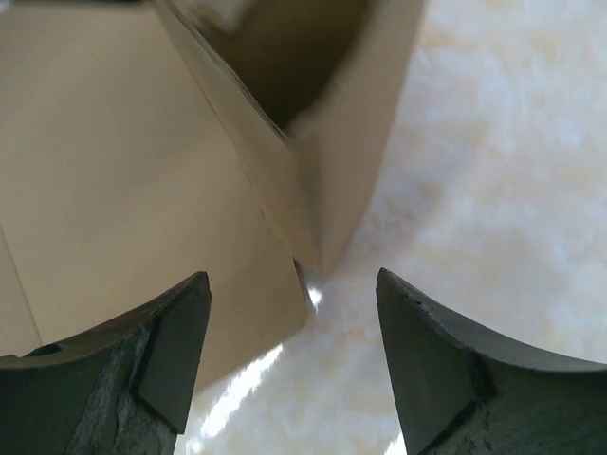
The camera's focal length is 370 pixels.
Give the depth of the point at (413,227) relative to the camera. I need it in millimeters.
233 millimeters

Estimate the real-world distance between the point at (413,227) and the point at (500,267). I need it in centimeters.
5.6 centimeters

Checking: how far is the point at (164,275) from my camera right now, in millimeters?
250 millimeters

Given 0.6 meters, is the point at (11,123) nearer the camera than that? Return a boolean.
true

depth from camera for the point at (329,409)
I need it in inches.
8.5 inches

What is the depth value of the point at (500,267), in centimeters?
22.0 centimeters

